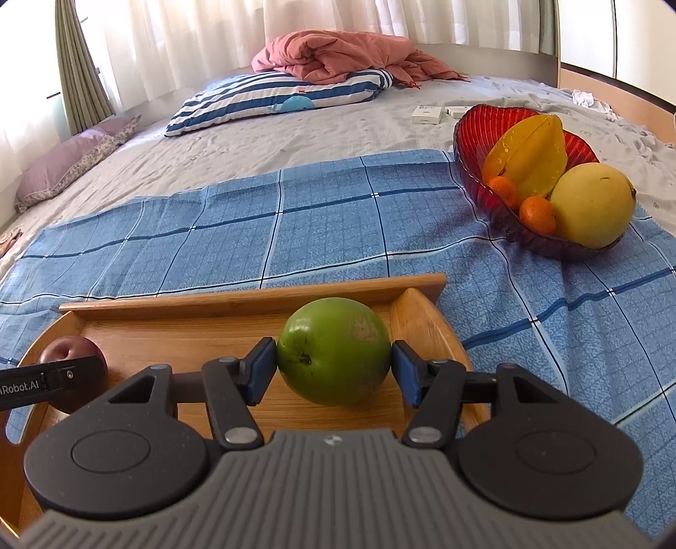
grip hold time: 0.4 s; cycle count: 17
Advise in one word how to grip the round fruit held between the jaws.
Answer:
Gently
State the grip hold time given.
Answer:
The grip hold time is 0.4 s.
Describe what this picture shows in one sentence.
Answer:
A robot gripper holds a green fruit over a wooden tray on a bed, with a red bowl of fruit and some pillows further back.
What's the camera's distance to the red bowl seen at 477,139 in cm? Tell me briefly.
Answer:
Roughly 30.3 centimetres.
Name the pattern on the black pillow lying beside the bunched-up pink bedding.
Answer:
It's blue and white, with stripes.
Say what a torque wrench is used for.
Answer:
Tightening bolts to a set torque
